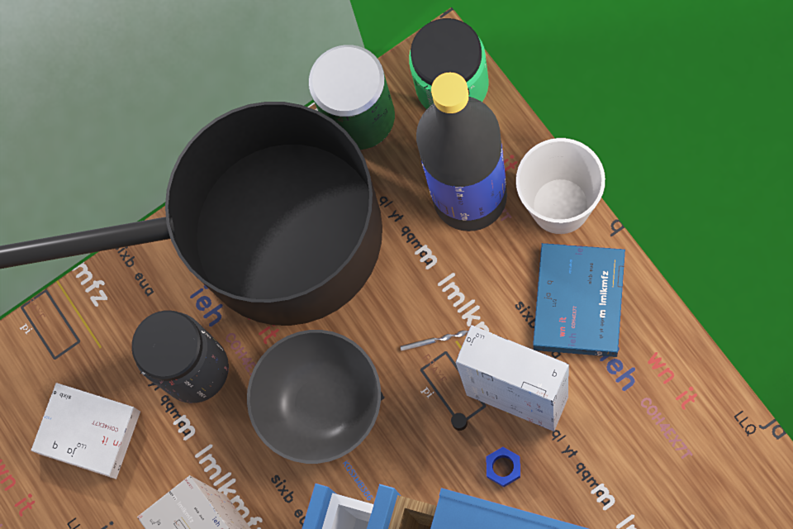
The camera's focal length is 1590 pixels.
<question>What is the depth value of the surface at column 552, row 123, in cm? Roughly is fine.</question>
<answer>253 centimeters</answer>
<question>What is the depth value of the surface at column 90, row 222, in cm? Roughly is fine.</question>
<answer>246 centimeters</answer>
<question>What is the depth value of the jar at column 179, row 356, in cm? Roughly is fine.</question>
<answer>148 centimeters</answer>
